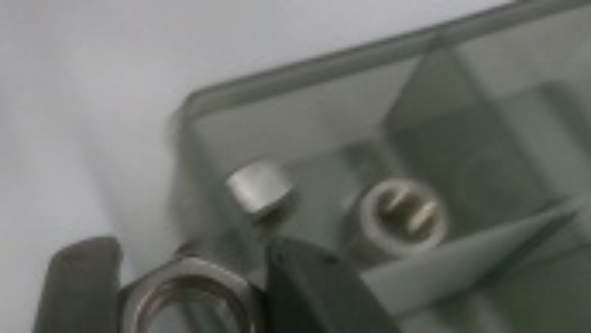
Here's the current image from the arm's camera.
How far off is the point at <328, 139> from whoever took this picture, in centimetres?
I'd say 19.8 centimetres.
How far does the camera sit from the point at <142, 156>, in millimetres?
192 millimetres from the camera.
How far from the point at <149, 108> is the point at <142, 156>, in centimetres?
It comes to 1.5 centimetres.
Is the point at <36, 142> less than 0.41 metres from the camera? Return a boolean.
true
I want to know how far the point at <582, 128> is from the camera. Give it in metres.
Around 0.231 metres.
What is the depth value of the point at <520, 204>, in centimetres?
The camera is 17.3 centimetres from the point at <520, 204>.
